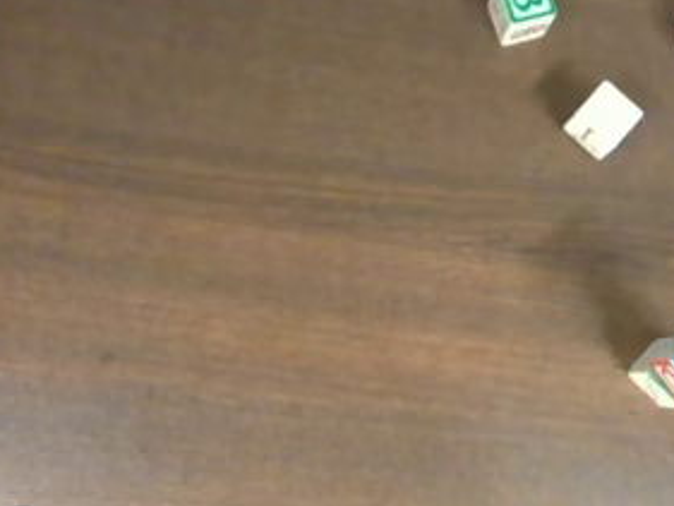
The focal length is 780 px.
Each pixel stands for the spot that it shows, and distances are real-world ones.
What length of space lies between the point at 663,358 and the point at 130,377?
0.293 meters

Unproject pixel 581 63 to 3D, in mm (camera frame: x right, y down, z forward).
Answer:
(156, -121, 482)

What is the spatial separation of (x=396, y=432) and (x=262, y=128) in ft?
0.641

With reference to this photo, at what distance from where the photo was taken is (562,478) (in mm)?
439

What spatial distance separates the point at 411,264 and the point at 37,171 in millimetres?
220

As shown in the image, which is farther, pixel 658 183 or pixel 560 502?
pixel 658 183

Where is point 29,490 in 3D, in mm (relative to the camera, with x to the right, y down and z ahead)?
(-164, 128, 440)

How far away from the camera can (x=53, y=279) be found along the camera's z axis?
459mm

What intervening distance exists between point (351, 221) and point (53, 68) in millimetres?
194

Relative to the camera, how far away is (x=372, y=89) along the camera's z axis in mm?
478

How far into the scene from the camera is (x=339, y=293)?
458 mm

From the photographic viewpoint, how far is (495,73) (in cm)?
48.0

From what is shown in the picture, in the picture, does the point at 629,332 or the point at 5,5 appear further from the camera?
the point at 5,5

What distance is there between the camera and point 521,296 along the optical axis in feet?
1.499

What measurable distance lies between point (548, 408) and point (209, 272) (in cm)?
21.2

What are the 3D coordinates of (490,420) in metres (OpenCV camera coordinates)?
(0.090, 0.098, 0.445)

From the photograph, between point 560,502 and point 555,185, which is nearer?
point 560,502

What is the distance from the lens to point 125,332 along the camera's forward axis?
1.490 feet

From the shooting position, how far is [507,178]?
1.539 ft

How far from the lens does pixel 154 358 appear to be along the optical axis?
17.78 inches

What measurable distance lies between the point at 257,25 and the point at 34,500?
298 mm
